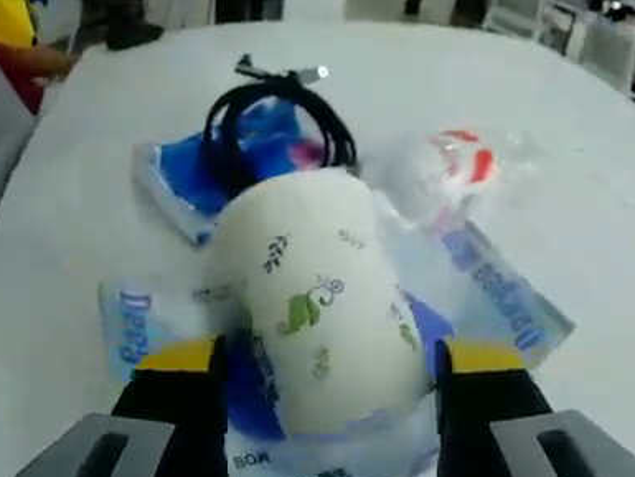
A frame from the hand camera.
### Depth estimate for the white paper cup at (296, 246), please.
Maybe 9.9 centimetres.

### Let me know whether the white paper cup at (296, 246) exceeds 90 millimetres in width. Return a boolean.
False

